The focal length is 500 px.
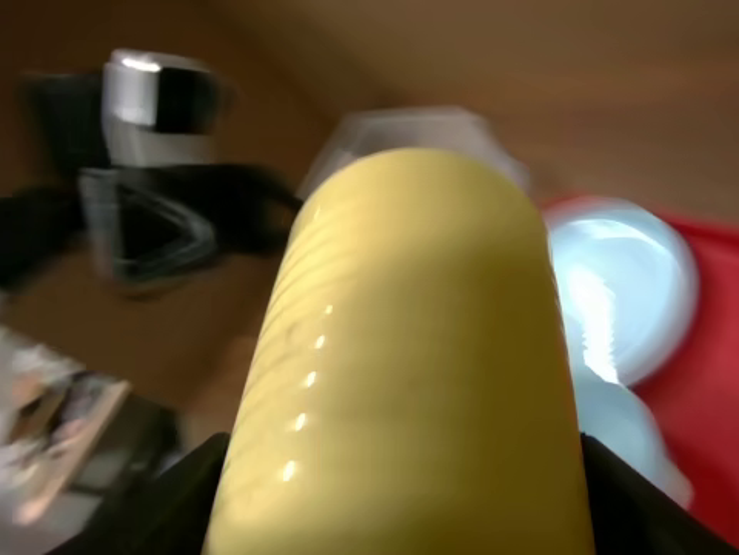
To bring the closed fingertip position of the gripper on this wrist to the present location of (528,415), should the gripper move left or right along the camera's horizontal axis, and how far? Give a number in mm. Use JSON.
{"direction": "right", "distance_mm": 19}

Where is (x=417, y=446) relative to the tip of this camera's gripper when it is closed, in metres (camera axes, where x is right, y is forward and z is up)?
(0.001, -0.026, 0.011)

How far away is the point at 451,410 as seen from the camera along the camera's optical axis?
73 millimetres

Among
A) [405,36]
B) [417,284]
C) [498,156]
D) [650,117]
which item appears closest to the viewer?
[417,284]

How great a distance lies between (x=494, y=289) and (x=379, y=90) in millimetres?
988

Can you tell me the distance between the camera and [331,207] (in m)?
0.106

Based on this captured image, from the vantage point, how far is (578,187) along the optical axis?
1.673 feet

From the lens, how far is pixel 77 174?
36.0 centimetres

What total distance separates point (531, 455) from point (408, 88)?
96.4 cm

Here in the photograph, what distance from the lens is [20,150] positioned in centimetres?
75.2

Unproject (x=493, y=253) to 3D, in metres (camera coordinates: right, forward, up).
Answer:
(0.023, 0.093, 0.004)

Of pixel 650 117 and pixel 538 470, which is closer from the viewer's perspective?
pixel 538 470

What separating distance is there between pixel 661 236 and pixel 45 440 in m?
2.254

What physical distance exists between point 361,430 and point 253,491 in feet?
0.057

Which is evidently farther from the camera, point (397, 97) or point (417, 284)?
point (397, 97)

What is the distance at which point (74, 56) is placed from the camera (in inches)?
30.37

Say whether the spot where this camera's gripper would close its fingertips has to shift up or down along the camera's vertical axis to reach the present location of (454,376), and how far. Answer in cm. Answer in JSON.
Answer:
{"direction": "up", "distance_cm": 1.9}

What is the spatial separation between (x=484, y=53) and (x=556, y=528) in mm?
725

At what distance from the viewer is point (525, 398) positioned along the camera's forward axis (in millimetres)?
79

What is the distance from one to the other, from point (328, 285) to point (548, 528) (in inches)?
2.01

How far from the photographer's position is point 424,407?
72 mm

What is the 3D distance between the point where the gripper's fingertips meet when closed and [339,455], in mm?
29

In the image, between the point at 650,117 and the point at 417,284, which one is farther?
the point at 650,117

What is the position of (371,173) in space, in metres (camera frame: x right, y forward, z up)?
(0.001, 0.108, 0.022)

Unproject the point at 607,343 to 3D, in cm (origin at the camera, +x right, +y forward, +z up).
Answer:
(19.4, 39.3, -5.3)

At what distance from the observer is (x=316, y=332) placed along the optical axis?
8.3 centimetres

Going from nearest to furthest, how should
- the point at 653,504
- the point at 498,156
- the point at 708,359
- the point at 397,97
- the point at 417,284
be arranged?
the point at 653,504 < the point at 417,284 < the point at 708,359 < the point at 498,156 < the point at 397,97
